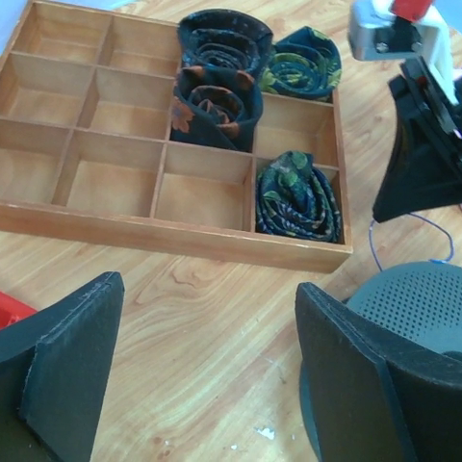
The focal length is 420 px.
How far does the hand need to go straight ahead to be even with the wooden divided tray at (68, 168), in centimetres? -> 20.4
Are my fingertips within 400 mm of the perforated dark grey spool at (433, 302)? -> yep
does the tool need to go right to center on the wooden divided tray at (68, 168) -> nope
